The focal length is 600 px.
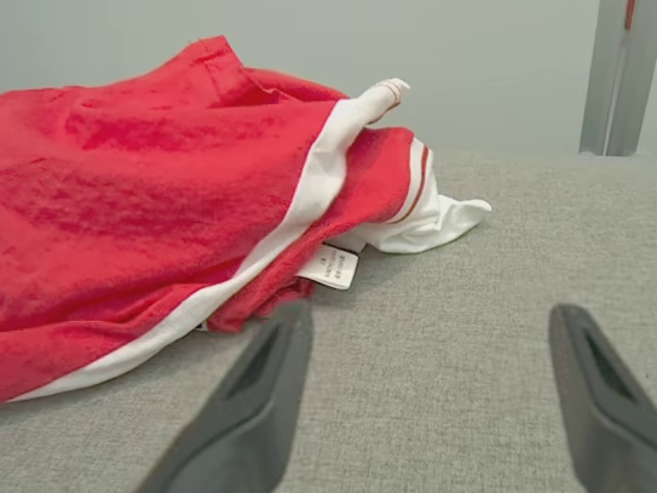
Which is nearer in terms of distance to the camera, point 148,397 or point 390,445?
point 390,445

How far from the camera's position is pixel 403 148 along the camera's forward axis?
12.04 inches

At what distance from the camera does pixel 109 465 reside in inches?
9.06

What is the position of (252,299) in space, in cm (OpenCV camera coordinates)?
(-3.3, 2.4, 27.0)

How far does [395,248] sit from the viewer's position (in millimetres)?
316

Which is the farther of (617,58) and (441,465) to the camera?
(617,58)

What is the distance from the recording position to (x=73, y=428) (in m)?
0.249

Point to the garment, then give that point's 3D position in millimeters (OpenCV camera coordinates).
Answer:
(99, 213), at (-93, -13, 260)

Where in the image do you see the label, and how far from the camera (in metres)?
(329, 268), 0.285 metres

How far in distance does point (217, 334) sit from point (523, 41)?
589 mm

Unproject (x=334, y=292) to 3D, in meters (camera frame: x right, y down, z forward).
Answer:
(0.004, 0.023, 0.297)

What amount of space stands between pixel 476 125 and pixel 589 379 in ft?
2.392

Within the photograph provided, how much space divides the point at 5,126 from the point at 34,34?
0.651 meters

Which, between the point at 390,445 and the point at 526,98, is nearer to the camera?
the point at 390,445

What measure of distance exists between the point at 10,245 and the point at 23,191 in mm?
23

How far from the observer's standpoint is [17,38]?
851mm

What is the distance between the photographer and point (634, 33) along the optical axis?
67.0 centimetres

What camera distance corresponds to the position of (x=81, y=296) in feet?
0.831

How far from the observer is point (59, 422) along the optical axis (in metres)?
0.253
